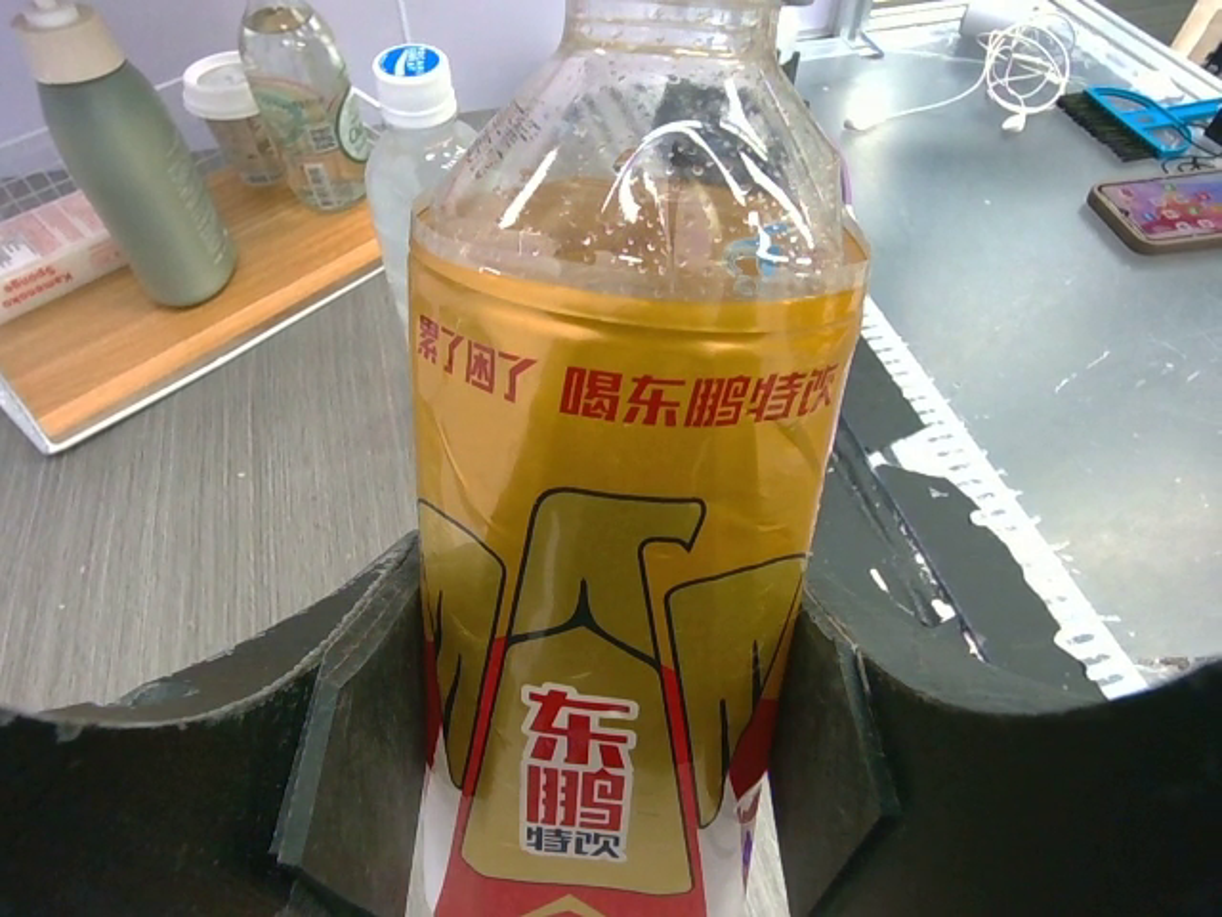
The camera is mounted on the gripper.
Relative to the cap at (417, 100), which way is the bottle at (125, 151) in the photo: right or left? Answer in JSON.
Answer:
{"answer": "left"}
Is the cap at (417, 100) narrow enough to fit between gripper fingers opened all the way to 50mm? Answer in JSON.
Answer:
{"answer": true}
